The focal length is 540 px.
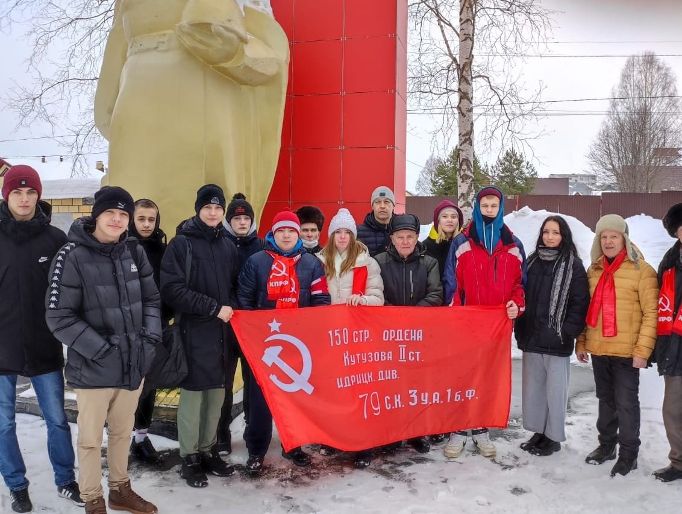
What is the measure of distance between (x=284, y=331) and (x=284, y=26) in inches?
166

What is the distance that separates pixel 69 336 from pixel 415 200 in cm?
2362

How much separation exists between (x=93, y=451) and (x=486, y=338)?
9.01 ft

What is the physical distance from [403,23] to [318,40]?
1.04 metres

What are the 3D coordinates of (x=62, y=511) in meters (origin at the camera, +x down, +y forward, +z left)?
(1.52, 3.21, 1.67)

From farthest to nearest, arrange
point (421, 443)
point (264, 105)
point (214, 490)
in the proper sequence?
point (264, 105) > point (421, 443) > point (214, 490)

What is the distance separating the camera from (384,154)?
6.12 metres

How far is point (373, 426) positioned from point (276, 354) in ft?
2.84

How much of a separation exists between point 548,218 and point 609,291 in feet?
2.24

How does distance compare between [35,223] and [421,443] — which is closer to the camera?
[35,223]

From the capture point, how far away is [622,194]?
984 inches

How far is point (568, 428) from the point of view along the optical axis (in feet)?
15.3

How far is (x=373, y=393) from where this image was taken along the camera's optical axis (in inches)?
150

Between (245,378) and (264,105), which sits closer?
(245,378)

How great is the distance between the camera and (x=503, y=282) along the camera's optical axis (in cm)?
407

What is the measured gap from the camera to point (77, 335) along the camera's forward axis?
280cm

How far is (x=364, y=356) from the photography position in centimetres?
381

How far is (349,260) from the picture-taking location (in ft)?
12.8

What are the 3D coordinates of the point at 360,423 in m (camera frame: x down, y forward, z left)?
(1.16, 3.72, -0.14)

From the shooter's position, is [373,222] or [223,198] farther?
[373,222]

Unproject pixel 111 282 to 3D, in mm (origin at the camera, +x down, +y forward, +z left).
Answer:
(143, 2947, 1265)

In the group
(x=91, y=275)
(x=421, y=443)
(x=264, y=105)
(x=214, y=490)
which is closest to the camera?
(x=91, y=275)

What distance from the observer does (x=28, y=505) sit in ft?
10.4
